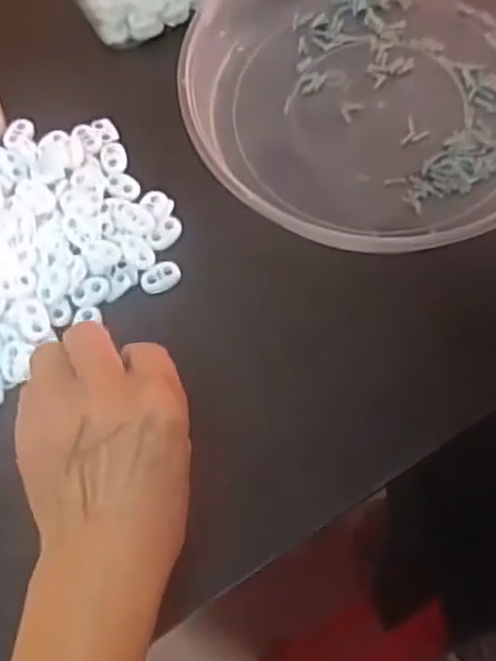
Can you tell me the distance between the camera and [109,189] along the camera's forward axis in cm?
40.6

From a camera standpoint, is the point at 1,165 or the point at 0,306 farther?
the point at 1,165

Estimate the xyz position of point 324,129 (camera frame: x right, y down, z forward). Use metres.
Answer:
(0.049, -0.125, 0.422)

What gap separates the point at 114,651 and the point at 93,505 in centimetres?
5.6

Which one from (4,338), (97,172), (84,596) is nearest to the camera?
(84,596)

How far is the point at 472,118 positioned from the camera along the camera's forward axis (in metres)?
0.411

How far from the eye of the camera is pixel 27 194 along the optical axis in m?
0.399

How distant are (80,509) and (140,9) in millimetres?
328

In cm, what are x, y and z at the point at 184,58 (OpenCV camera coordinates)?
(-3.6, -15.9, 40.2)

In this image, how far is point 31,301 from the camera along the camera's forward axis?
1.213 ft

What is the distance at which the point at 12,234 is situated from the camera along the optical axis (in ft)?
1.256

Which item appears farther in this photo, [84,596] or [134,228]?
[134,228]

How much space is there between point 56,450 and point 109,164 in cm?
20.3

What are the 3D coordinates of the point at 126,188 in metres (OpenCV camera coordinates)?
(-0.071, -0.084, 0.407)

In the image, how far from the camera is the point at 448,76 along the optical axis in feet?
1.394

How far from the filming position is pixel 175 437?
0.284m

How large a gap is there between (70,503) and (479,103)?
0.334 m

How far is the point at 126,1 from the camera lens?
1.464ft

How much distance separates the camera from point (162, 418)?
0.920ft

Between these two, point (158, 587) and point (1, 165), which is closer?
point (158, 587)

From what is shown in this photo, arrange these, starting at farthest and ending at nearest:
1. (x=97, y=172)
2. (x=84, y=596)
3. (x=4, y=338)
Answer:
1. (x=97, y=172)
2. (x=4, y=338)
3. (x=84, y=596)

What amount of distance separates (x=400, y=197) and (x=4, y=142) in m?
0.242

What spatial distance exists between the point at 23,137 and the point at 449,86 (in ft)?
0.877
